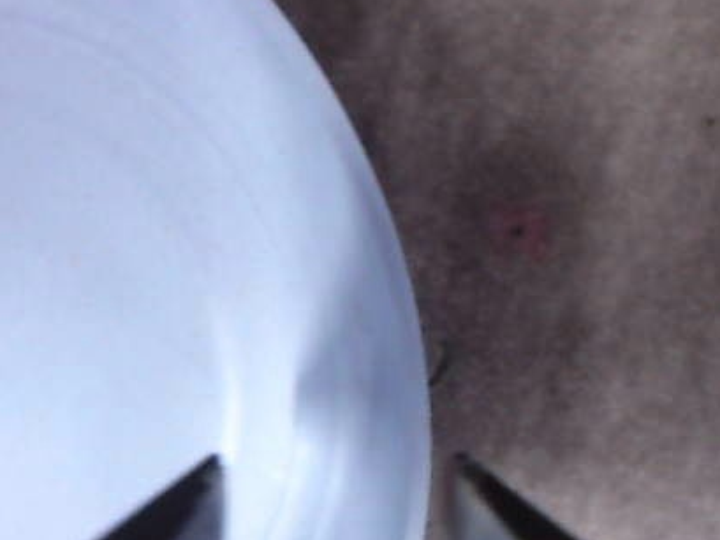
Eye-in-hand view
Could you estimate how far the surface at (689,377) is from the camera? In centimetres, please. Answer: 13.1 centimetres.
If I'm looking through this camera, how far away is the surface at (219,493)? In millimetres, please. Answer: 115 millimetres.
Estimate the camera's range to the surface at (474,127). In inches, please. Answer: 5.3 inches.
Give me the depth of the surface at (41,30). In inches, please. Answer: 6.2 inches.
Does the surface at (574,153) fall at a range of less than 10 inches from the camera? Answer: Yes.
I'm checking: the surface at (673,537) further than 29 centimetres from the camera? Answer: No.
